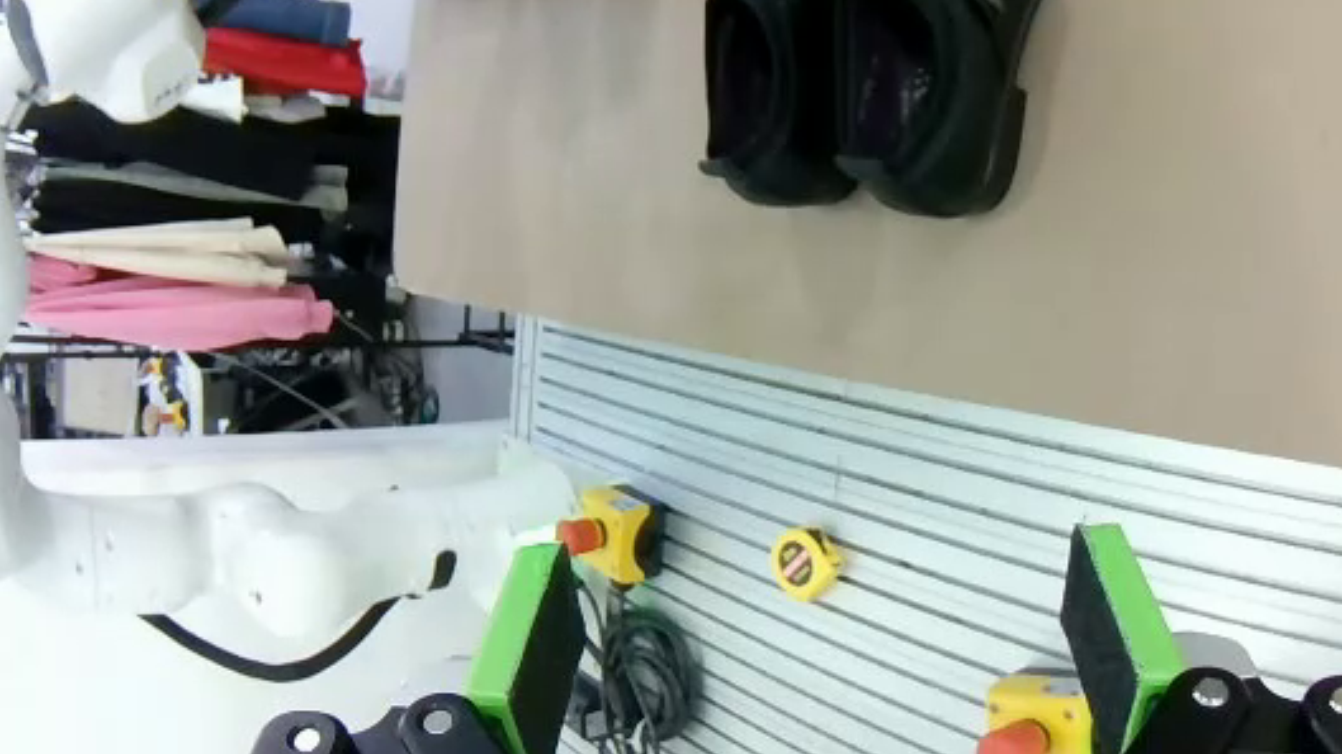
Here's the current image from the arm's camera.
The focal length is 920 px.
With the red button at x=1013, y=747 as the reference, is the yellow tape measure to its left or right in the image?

left

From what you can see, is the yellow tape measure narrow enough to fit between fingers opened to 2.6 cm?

No

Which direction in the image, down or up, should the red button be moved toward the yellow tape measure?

up

